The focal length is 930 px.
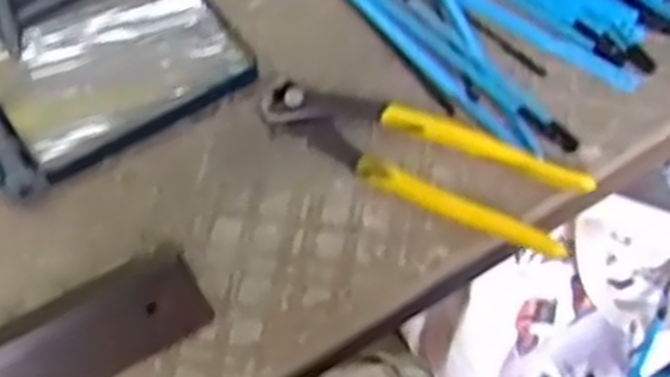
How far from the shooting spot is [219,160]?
0.47 meters

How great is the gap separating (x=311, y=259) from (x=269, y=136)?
75 mm

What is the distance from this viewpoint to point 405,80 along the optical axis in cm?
50.1

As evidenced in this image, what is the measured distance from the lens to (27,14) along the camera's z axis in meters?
0.51

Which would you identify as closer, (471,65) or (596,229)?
(471,65)

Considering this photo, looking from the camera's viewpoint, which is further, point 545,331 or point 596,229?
point 545,331

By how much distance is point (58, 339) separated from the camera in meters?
0.40

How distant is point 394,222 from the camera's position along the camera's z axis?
0.46 m

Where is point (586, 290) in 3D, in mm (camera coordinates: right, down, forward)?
(224, 91, 839)

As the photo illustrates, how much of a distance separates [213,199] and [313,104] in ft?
0.23

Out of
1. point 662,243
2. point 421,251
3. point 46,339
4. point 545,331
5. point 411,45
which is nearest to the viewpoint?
point 46,339

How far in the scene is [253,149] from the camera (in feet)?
1.56

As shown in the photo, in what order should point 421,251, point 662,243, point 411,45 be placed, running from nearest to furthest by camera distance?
point 421,251
point 411,45
point 662,243

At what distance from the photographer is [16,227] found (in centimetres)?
45.0

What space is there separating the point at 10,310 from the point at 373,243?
0.17 metres

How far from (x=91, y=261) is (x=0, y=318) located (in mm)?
50

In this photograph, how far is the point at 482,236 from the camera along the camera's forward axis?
0.44 metres

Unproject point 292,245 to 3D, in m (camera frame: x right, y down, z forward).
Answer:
(-0.021, 0.028, 0.449)

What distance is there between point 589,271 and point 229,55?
444 mm

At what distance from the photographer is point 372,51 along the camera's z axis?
507 mm

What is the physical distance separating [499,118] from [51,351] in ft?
0.81

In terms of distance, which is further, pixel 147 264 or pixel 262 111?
pixel 262 111

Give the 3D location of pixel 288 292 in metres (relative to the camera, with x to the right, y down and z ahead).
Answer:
(-0.022, 0.049, 0.434)
